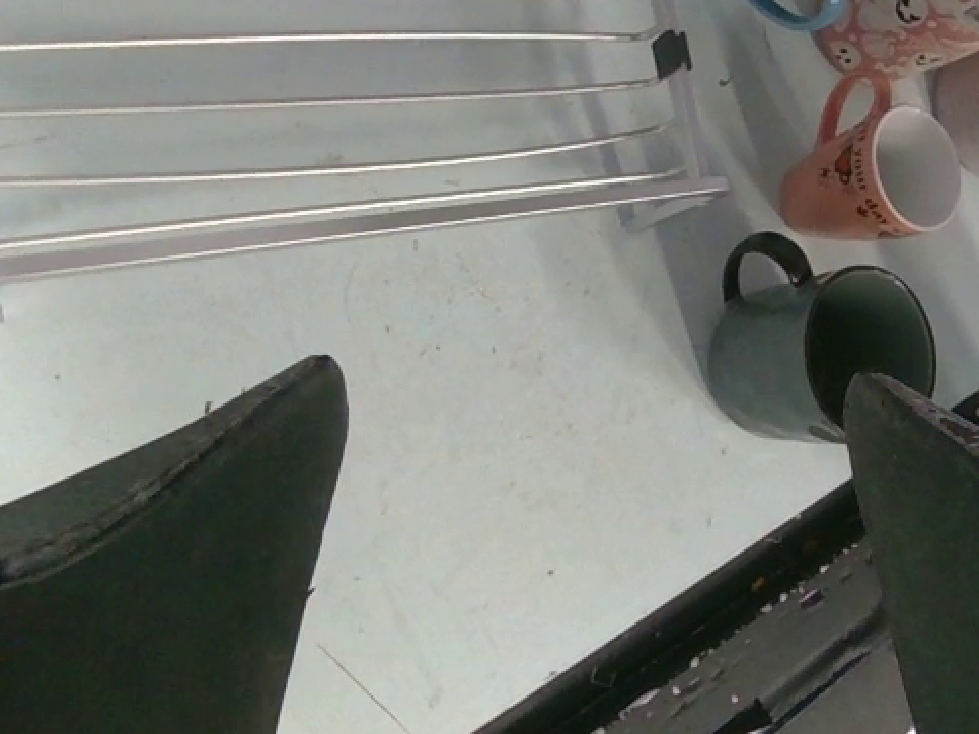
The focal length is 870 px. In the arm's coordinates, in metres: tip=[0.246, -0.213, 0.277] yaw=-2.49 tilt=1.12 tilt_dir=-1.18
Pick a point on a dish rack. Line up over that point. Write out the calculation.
Dish rack: at (294, 25)
Spot straight below the gripper: (305, 427)
Error right in the image: about -0.015 m
Error up in the image: about 0.185 m
Image right, in the arm's axes = (cos(yaw), sin(yaw)) = (cos(-2.49), sin(-2.49)) = (-0.795, -0.606)
Image up, in the arm's axes = (-sin(yaw), cos(yaw)) = (0.606, -0.795)
Move = error right * image right + error up * image up = -0.015 * (-0.795, -0.606) + 0.185 * (0.606, -0.795) = (0.124, -0.138) m
Target = tip + move = (0.246, -0.213) + (0.124, -0.138) = (0.370, -0.351) m
Length of the move = sqrt(0.124^2 + (-0.138)^2) = 0.186 m
Lined up already (within 0.02 m)? 0.186 >= 0.02, so no
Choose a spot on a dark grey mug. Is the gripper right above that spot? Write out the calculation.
Dark grey mug: at (801, 368)
Spot straight below the gripper: (305, 427)
Error right in the image: about 0.211 m
Error up in the image: about 0.028 m
Image right, in the arm's axes = (cos(yaw), sin(yaw)) = (cos(-2.49), sin(-2.49)) = (-0.795, -0.606)
Image up, in the arm's axes = (-sin(yaw), cos(yaw)) = (0.606, -0.795)
Move = error right * image right + error up * image up = 0.211 * (-0.795, -0.606) + 0.028 * (0.606, -0.795) = (-0.151, -0.150) m
Target = tip + move = (0.246, -0.213) + (-0.151, -0.150) = (0.095, -0.363) m
Length of the move = sqrt((-0.151)^2 + (-0.150)^2) = 0.213 m
Lined up (within 0.02 m)? 0.213 >= 0.02, so no
